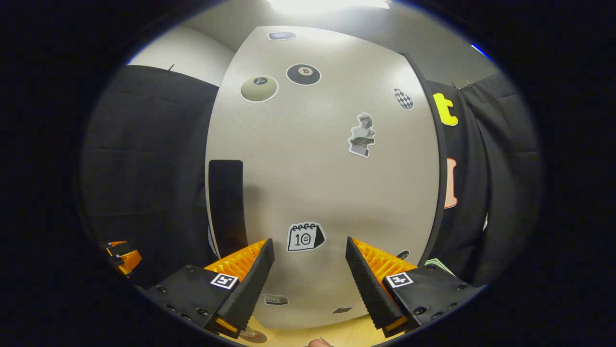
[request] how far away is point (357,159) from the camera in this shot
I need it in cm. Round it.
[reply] From the viewpoint of this photo, point (357,159) is 17 cm away.
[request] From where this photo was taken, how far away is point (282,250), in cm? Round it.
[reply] Relative to the camera, point (282,250) sits at a depth of 15 cm.
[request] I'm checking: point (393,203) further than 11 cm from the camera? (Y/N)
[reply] Y
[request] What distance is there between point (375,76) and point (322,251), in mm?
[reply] Measured point to point, point (375,76) and point (322,251) are 306 mm apart.
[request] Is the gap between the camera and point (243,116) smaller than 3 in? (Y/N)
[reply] N
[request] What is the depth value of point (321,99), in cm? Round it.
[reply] From where the picture was taken, point (321,99) is about 16 cm away.
